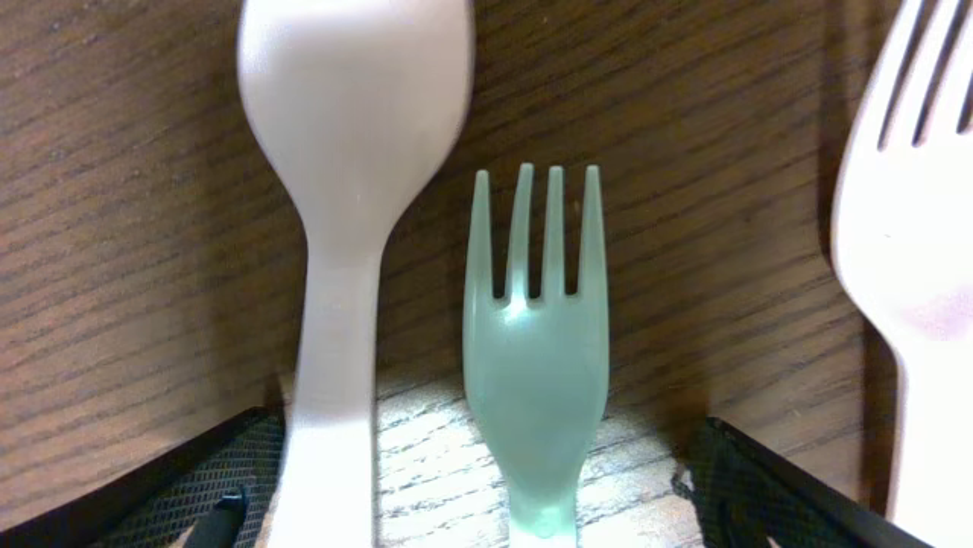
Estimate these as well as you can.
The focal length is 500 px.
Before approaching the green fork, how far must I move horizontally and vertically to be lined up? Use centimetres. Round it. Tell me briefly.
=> Just 1 cm to the right and 2 cm up.
